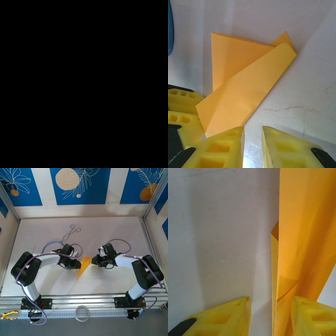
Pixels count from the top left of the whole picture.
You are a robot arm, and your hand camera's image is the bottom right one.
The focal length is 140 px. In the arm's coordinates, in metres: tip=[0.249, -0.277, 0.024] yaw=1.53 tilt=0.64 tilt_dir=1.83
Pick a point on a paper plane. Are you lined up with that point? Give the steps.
Paper plane: pixel (310, 227)
Spot straight below the gripper: (263, 296)
Gap right in the image ≈ 0.042 m
Gap up in the image ≈ 0.048 m
Image right, in the arm's axes = (cos(yaw), sin(yaw)) = (cos(1.53), sin(1.53)) = (0.041, 0.999)
Image up, in the arm's axes = (-sin(yaw), cos(yaw)) = (-0.999, 0.041)
Move = gap right × image right + gap up × image up = 0.042 × (0.041, 0.999) + 0.048 × (-0.999, 0.041) = (-0.046, 0.044) m
New position = tip + move = (0.249, -0.277) + (-0.046, 0.044) = (0.203, -0.233) m
Length of the move = √((-0.046)² + 0.044²) = 0.064 m
Lined up (within 0.02 m)? 0.064 ≥ 0.02, so no
